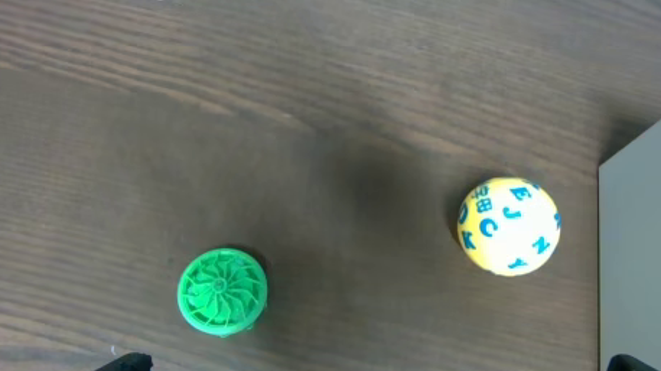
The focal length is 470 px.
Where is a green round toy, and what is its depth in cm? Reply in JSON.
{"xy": [221, 293], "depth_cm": 27.6}
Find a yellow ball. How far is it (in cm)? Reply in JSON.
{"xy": [507, 215], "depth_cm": 28.4}
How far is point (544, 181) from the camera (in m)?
0.371
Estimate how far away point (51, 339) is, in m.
0.276
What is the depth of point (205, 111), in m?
0.347
